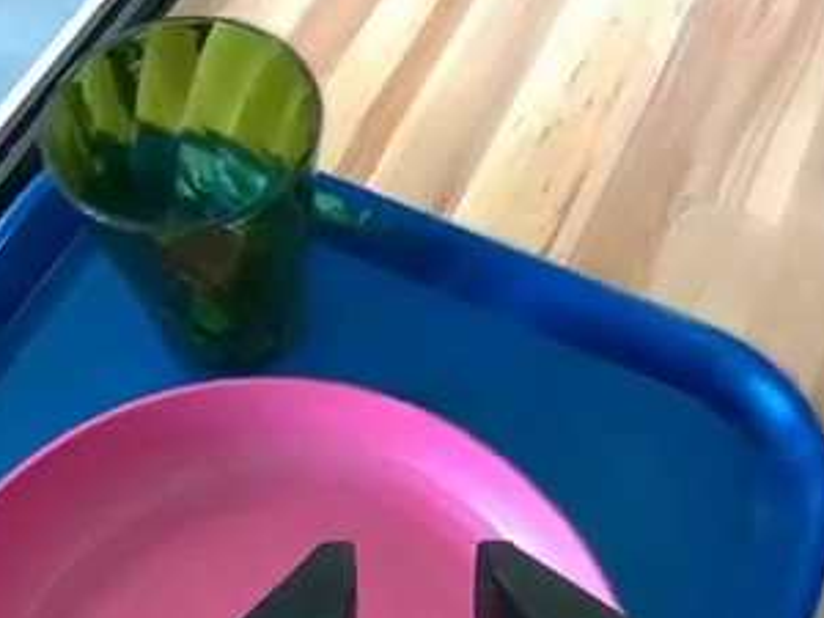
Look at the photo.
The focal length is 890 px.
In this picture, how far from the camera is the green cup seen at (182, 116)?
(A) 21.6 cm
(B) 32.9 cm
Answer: (B)
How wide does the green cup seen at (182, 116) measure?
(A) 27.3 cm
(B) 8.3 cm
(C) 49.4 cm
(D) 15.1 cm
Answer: (B)
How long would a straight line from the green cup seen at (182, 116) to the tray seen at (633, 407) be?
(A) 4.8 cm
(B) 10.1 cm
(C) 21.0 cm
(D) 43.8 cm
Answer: (C)
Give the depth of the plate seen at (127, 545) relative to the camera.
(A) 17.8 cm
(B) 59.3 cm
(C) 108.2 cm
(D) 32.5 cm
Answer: (D)
